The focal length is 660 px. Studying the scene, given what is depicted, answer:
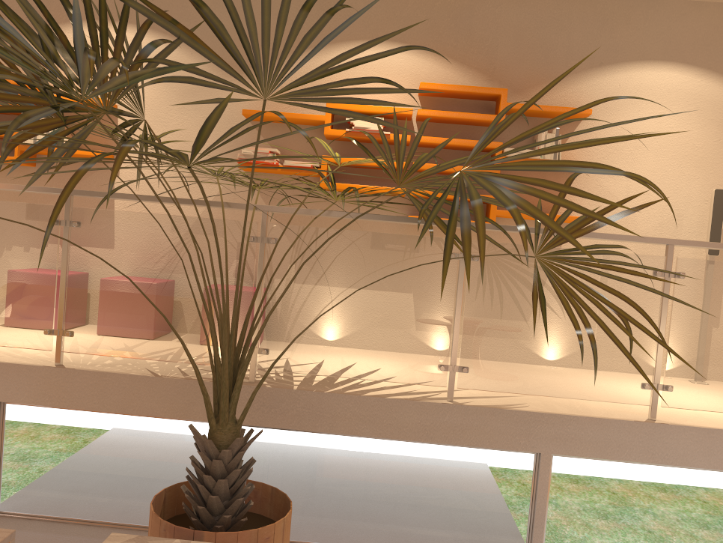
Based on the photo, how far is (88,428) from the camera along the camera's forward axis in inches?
133

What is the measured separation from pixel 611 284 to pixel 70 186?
273 cm

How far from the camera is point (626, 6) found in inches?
181

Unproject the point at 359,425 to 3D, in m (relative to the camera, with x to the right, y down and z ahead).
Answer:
(-0.01, 0.76, 3.29)

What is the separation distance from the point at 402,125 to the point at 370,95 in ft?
1.00

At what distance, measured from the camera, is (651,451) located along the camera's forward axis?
3244 millimetres

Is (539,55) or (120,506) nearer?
(120,506)

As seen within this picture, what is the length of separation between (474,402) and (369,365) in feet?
1.86

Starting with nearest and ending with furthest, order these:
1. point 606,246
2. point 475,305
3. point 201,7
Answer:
1. point 201,7
2. point 606,246
3. point 475,305

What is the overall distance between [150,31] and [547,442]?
3786 millimetres

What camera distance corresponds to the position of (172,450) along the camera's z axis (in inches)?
132

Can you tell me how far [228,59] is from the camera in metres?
4.69

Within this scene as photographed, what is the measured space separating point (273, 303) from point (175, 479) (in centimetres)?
103

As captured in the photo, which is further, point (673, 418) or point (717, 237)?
point (717, 237)

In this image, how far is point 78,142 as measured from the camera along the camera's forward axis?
136 cm

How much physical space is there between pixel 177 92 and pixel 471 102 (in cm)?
208

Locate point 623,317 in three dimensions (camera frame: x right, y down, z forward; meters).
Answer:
(1.00, 0.18, 2.54)

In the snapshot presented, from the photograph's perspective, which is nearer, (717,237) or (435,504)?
(435,504)

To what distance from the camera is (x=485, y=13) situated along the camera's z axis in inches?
182

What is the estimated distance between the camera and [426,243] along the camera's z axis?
10.7 feet

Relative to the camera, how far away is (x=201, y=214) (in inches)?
187

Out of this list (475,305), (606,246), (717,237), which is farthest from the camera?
(717,237)

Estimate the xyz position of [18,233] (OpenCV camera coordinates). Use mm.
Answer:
(-1733, -193, 3338)
